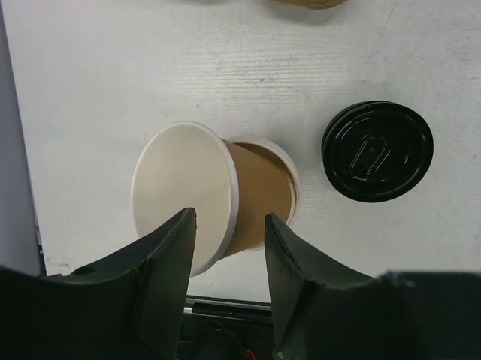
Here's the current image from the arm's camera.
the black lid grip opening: 9.1 cm
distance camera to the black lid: 26.6 cm
